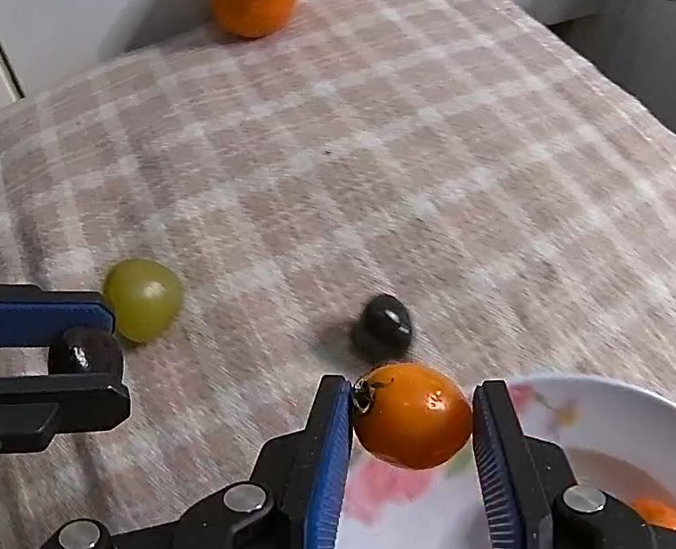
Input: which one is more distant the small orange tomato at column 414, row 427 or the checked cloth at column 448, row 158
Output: The checked cloth, I'd say.
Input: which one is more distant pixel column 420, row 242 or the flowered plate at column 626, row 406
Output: Pixel column 420, row 242, I'd say.
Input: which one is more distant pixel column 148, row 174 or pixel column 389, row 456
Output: Pixel column 148, row 174, I'd say.
